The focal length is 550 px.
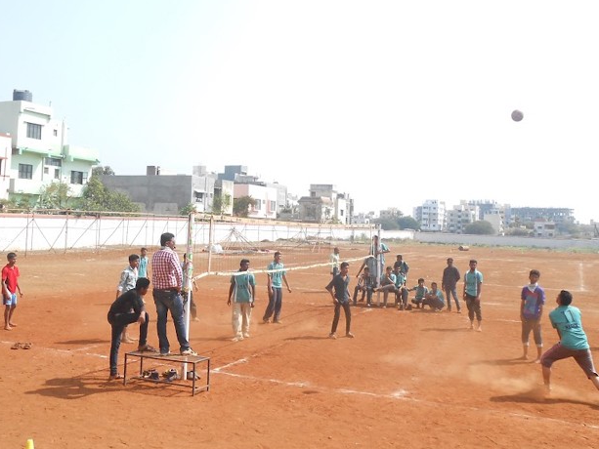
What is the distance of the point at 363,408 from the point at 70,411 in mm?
4380

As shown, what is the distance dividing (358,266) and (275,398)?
3240cm

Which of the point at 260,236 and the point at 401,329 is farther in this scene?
the point at 260,236

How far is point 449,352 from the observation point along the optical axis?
521 inches

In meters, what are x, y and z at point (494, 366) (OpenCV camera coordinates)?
(4.21, 3.06, 11.95)

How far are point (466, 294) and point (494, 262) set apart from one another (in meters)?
40.3

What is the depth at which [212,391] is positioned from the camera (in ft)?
30.6

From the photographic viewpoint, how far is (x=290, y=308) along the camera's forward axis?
64.8 ft

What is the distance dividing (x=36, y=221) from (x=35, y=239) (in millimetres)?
1397

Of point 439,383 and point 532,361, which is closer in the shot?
point 439,383

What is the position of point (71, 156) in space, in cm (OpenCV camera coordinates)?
(-2407, -718, 5782)

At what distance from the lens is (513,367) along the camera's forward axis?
11888 mm

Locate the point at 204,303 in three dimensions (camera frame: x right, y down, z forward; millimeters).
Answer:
(-3518, 2919, 20426)

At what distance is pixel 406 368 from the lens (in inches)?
453

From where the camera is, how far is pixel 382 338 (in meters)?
14.9

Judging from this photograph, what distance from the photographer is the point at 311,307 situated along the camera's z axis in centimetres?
2011

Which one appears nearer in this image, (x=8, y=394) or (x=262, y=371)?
(x=8, y=394)

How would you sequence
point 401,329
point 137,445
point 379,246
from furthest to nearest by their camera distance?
point 379,246, point 401,329, point 137,445

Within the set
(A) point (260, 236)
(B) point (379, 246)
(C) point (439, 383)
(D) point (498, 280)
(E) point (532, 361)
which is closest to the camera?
(C) point (439, 383)

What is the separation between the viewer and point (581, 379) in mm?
10898

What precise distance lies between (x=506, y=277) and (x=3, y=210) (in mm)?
36087

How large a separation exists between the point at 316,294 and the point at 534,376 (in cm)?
1377

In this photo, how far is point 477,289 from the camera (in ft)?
52.5
